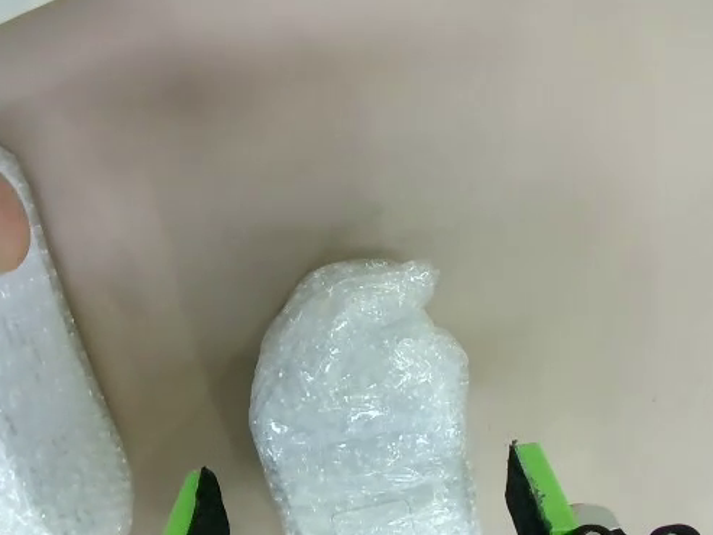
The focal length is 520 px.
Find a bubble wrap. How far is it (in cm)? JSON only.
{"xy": [359, 394], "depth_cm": 12.0}
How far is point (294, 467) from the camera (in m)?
0.13
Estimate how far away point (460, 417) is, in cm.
13.0
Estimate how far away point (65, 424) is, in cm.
16.1
